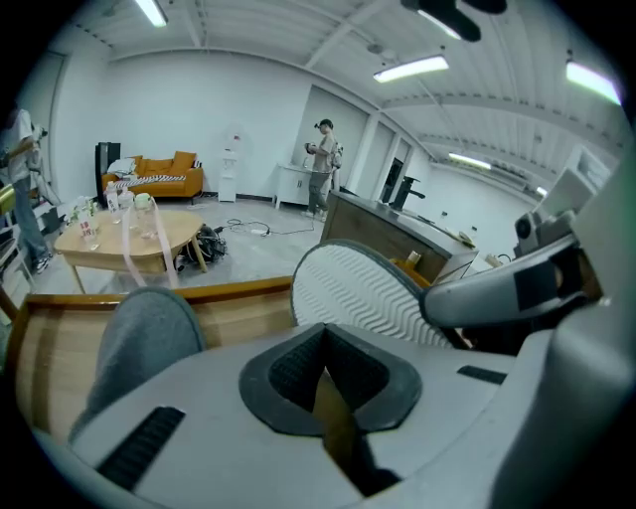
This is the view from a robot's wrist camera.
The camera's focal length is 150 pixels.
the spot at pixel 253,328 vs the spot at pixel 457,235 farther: The spot at pixel 457,235.
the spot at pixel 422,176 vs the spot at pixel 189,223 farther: The spot at pixel 422,176.
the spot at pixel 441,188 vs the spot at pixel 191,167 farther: The spot at pixel 441,188.
